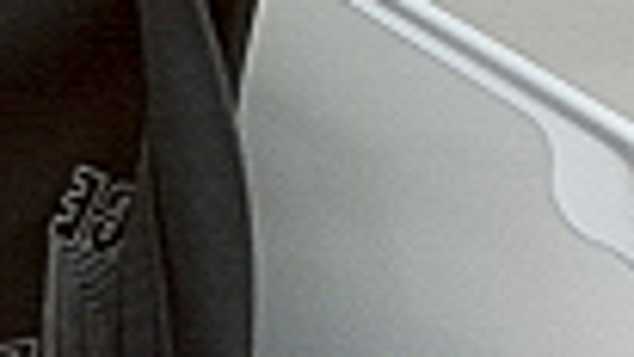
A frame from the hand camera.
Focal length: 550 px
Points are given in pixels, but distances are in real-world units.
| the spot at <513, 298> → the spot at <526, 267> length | 9 millimetres. |
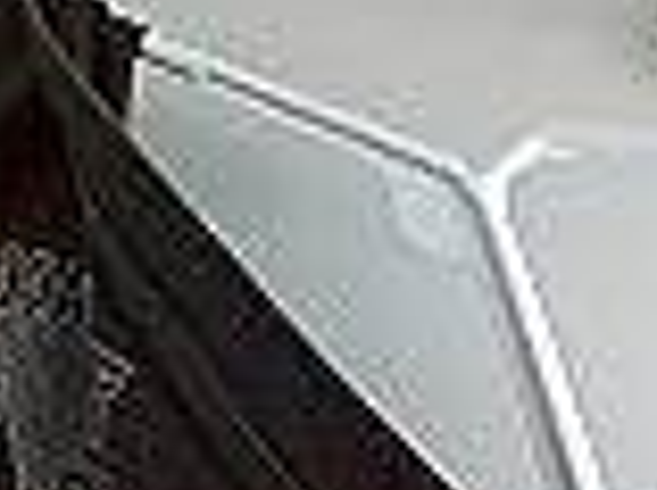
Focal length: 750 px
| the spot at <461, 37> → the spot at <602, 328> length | 99 millimetres. |
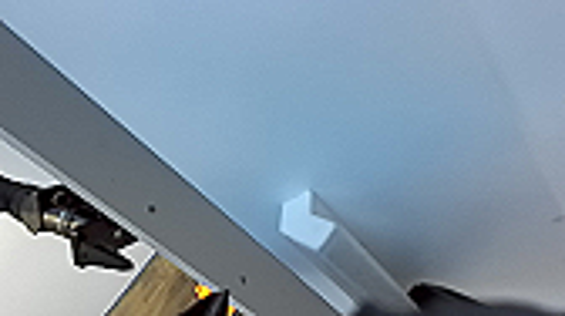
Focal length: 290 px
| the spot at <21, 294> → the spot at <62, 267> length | 227 millimetres. |
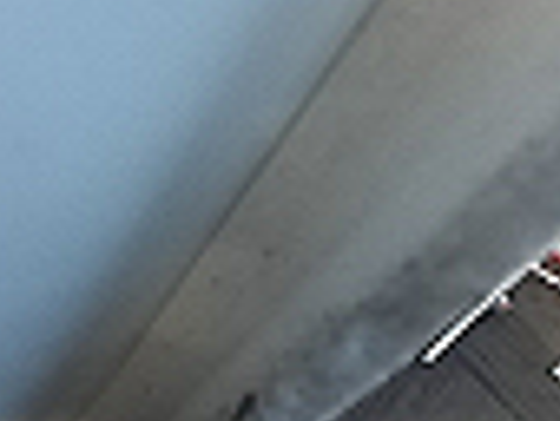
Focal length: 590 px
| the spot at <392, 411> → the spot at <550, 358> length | 804 millimetres. |
